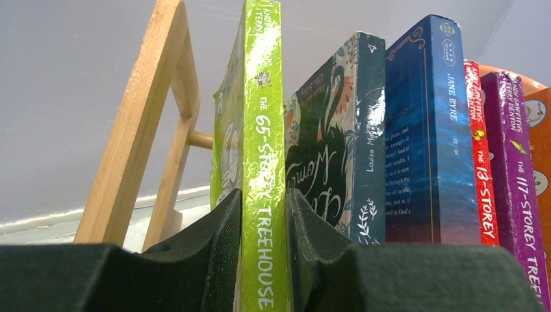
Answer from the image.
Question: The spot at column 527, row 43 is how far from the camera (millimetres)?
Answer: 644

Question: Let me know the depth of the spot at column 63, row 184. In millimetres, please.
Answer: 298

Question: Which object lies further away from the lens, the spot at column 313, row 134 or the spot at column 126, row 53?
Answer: spot at column 126, row 53

